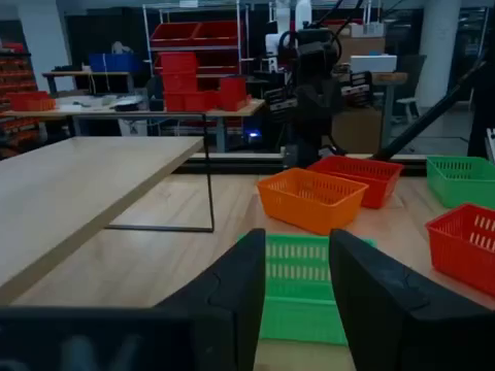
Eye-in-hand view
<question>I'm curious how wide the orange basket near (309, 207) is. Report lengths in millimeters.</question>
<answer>About 168 mm, judging by the image.</answer>
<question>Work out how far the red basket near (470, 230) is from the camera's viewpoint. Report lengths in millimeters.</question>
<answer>The red basket near (470, 230) sits about 473 mm away.</answer>
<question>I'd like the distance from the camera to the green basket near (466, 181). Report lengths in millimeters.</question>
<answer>Roughly 578 mm from the viewpoint.</answer>
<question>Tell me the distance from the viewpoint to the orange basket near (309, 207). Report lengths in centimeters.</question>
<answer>I'd estimate 50.3 cm.</answer>
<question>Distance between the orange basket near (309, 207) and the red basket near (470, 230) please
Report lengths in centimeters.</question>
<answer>approx 23.1 cm</answer>
